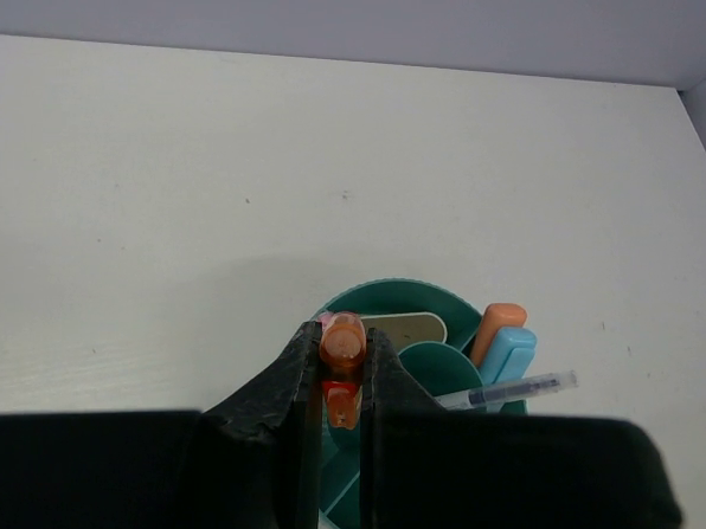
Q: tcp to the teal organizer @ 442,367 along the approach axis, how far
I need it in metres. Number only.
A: 0.047
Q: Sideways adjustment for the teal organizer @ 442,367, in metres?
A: 0.048 right
